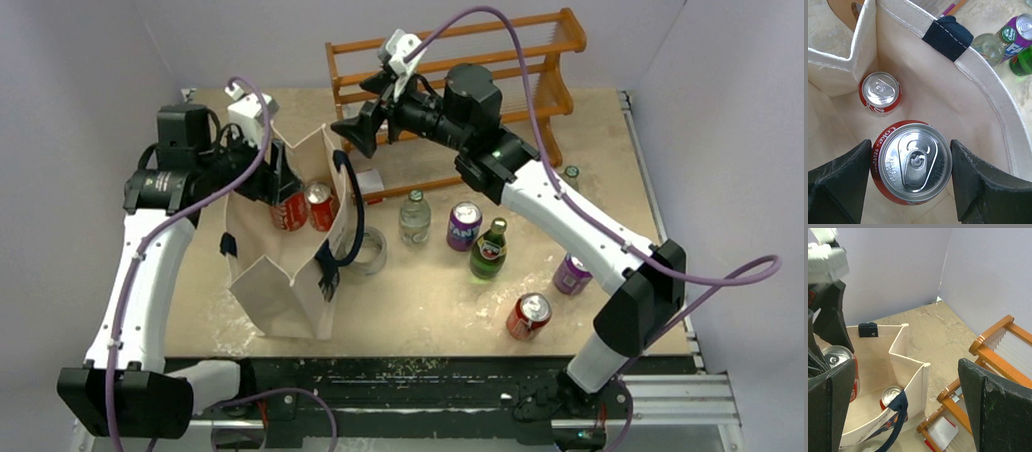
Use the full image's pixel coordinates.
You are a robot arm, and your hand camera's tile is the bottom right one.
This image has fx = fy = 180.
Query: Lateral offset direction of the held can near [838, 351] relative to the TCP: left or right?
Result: Left, no doubt.
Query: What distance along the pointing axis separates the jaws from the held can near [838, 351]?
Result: About 8.6cm, forward only.
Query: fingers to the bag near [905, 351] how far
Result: Approximately 26.3cm.
